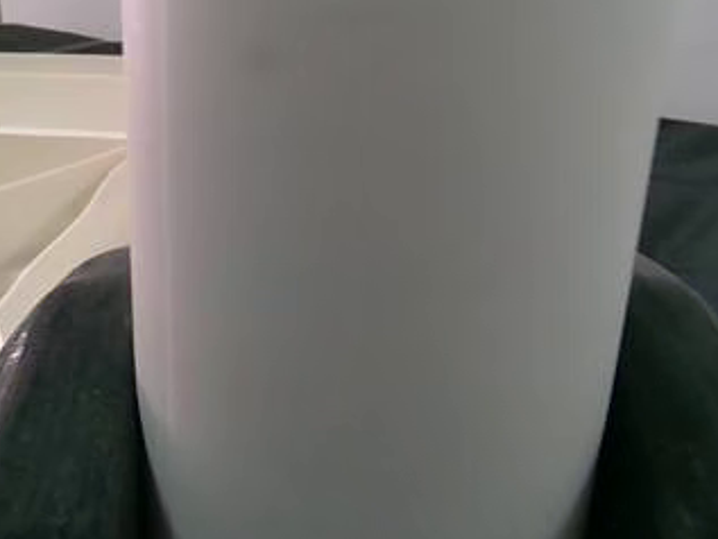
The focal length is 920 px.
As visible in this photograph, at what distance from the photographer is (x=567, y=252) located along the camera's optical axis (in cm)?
5.8

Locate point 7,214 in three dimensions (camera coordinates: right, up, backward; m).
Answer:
(-0.129, 0.020, -0.323)

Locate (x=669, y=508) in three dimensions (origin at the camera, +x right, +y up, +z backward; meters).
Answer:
(0.019, -0.015, -0.061)

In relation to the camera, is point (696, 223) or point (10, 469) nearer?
point (10, 469)

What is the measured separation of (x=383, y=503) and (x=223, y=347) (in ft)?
0.047

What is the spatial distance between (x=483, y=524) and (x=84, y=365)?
0.095 feet

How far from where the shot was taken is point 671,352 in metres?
0.068

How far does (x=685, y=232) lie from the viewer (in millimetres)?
399

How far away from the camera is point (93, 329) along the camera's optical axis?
0.220 ft

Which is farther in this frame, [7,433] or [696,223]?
[696,223]

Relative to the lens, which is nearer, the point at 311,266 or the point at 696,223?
the point at 311,266

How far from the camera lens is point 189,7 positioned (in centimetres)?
5.4

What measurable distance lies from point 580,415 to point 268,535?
0.022 metres

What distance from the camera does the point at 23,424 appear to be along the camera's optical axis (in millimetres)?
59

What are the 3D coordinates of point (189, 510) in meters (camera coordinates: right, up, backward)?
(-0.012, -0.016, -0.063)

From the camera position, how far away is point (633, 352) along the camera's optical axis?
6.9 cm

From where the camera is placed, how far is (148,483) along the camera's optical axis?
65 millimetres

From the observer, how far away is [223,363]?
58 millimetres
